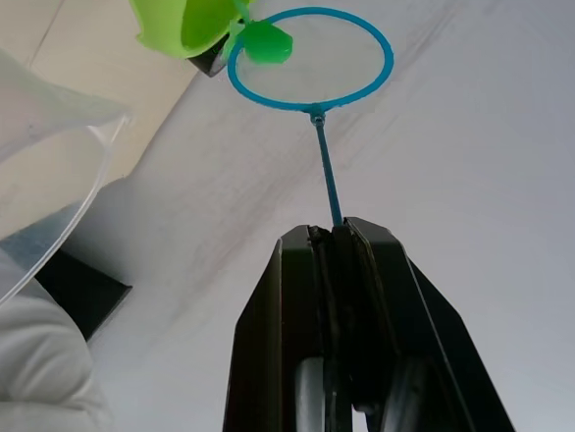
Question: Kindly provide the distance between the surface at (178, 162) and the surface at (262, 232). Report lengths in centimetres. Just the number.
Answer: 21

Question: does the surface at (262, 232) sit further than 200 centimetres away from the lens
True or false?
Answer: False

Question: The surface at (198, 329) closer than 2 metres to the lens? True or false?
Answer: True

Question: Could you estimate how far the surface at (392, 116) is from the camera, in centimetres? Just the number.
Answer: 60

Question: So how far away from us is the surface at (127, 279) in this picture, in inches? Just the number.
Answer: 33

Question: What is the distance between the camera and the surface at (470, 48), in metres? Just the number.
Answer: 0.56

